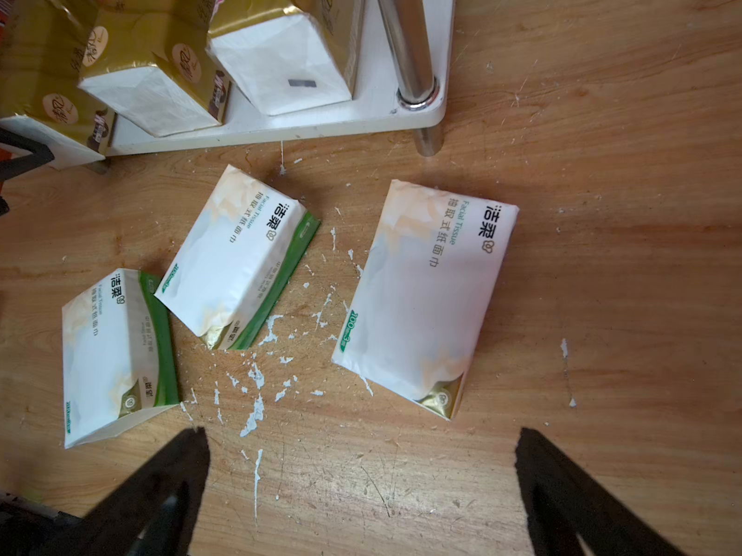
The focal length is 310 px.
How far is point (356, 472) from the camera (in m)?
0.247
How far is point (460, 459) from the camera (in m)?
0.225
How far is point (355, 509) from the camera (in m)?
0.241
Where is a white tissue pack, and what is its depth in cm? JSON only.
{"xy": [413, 321], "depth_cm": 20.2}
